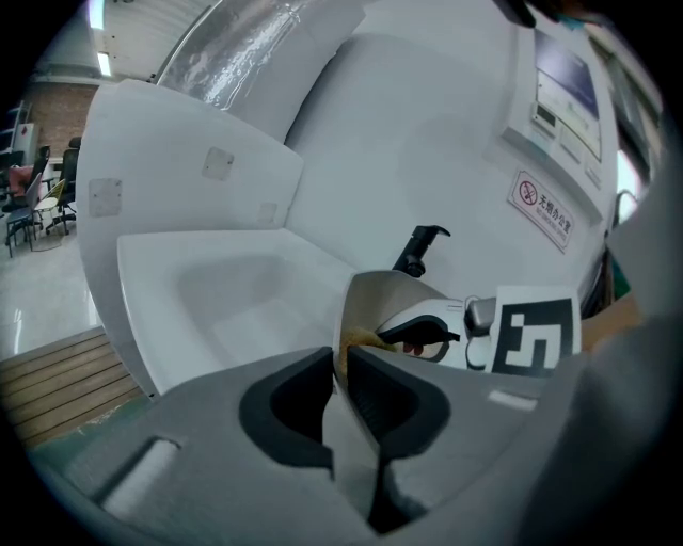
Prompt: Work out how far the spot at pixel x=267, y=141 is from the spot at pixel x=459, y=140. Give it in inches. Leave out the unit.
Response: 18.9

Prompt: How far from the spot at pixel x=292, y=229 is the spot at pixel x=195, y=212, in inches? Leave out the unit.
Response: 11.1

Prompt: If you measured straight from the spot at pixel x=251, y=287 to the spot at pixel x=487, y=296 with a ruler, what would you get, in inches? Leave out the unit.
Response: 22.4

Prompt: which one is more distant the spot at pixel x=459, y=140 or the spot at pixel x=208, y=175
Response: spot at pixel x=459, y=140

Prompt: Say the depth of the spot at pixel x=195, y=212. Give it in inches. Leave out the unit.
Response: 9.6

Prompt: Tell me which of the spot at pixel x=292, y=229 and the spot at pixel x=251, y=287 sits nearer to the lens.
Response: spot at pixel x=251, y=287

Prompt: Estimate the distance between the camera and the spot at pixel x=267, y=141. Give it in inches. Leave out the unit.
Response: 11.8

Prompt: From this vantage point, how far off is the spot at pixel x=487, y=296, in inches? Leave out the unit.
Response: 13.2

